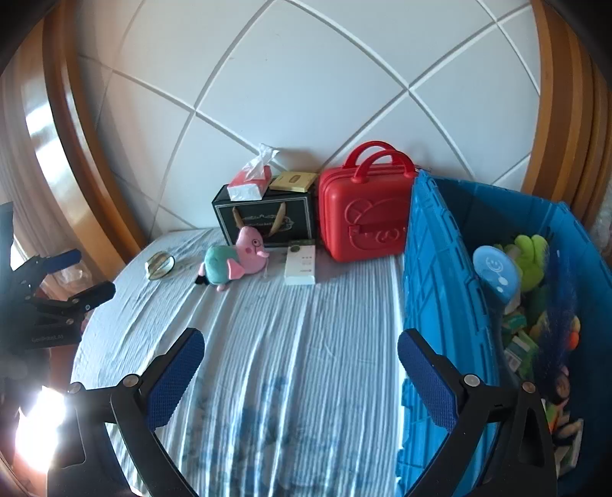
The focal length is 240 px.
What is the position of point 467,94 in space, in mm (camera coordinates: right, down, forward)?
(452, -456, 397)

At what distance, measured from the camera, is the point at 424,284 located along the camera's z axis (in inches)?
11.41

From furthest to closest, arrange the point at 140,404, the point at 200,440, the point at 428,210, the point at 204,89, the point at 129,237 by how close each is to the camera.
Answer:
1. the point at 129,237
2. the point at 204,89
3. the point at 200,440
4. the point at 428,210
5. the point at 140,404

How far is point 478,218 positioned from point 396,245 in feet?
0.793

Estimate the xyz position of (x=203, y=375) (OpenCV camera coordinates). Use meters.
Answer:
(-0.217, 0.254, 0.447)

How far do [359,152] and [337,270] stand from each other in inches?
12.15

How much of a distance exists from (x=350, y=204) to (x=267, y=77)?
1.325 ft

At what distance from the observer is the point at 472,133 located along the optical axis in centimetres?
47.5

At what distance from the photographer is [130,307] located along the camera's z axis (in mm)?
607

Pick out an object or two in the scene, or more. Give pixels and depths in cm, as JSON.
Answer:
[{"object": "red case", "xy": [363, 214], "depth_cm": 51.1}, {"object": "white box", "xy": [300, 264], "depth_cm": 61.0}, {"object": "blue crate", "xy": [432, 268], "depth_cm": 26.0}, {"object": "black gift bag", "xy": [264, 218], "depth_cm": 64.0}, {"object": "teal outfit", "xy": [218, 263], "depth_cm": 59.1}]

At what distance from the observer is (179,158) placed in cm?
66.0

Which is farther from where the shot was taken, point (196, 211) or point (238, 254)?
point (196, 211)

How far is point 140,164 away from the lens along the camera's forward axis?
0.675 metres

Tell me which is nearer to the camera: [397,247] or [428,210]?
[428,210]

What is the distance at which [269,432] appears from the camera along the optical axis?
0.354 m

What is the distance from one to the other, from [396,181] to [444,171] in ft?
0.847

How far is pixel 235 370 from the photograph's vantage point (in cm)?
45.5

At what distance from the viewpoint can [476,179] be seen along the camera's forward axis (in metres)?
0.572
